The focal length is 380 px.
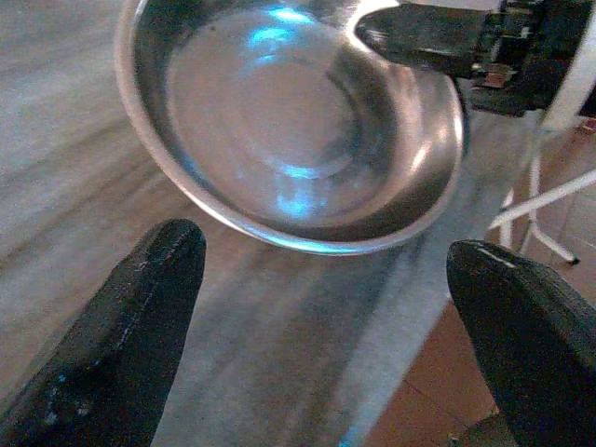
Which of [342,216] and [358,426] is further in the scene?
[342,216]

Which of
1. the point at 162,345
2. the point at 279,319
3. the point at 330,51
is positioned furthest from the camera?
the point at 330,51

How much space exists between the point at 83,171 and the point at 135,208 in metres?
0.043

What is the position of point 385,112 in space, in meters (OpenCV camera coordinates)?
(0.045, -0.060, 0.206)

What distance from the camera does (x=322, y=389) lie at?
0.147m

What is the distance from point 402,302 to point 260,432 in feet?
0.280

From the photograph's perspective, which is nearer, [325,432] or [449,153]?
[325,432]

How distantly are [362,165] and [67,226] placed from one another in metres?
0.147

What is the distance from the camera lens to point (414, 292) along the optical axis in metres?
0.184

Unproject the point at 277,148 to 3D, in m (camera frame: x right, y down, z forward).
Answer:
(-0.012, -0.034, 0.177)

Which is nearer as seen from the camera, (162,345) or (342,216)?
(162,345)

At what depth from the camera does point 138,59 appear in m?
0.141

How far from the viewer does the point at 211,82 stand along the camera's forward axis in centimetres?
17.0

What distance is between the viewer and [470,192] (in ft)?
0.745

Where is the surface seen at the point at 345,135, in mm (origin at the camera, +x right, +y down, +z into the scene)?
(22, -45, 197)

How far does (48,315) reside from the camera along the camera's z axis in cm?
15.0

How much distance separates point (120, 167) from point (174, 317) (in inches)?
5.84

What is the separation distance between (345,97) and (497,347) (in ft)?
0.516

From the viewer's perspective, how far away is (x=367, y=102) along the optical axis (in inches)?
8.09

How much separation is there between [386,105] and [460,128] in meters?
0.041

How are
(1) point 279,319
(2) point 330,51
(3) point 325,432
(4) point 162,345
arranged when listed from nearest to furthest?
1. (4) point 162,345
2. (3) point 325,432
3. (1) point 279,319
4. (2) point 330,51

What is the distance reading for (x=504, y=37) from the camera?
16.8 centimetres

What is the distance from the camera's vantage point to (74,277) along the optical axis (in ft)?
0.531
